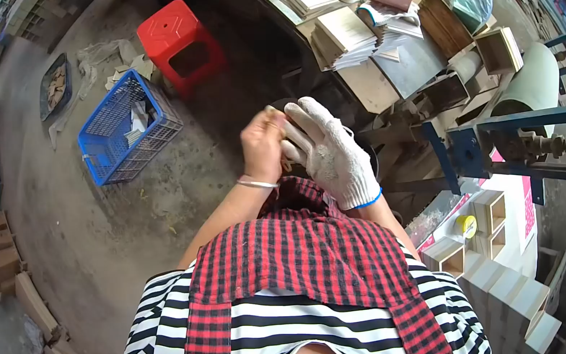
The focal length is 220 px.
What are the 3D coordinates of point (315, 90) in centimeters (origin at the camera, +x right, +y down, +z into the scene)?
(19.5, -51.4, 124.3)

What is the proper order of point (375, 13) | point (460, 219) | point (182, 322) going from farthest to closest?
point (460, 219) > point (375, 13) > point (182, 322)

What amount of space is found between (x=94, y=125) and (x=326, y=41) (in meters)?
1.43

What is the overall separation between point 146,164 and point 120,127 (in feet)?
1.17

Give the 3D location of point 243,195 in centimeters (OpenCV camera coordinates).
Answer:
(-5.8, 2.8, 32.6)

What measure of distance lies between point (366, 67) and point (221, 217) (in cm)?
52.5

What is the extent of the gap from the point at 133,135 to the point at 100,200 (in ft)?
2.05

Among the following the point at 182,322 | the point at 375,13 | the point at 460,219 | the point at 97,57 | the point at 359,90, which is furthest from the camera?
the point at 97,57

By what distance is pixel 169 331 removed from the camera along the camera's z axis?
137 mm

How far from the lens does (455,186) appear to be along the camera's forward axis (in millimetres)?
524

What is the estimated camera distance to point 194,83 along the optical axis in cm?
114.4

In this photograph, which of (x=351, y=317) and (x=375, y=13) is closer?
(x=351, y=317)

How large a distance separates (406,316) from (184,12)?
4.015 ft

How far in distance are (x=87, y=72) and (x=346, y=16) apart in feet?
6.83

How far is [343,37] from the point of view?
43.0 centimetres

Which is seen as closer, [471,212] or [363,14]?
[363,14]

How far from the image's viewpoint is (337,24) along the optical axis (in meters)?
0.43

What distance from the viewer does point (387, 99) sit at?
532mm

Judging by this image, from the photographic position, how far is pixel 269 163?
317mm

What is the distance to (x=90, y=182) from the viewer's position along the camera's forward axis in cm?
125.1

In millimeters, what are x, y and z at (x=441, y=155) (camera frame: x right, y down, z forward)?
(473, -63, 533)

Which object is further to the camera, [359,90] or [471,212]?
[471,212]

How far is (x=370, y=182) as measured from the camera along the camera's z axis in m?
0.29
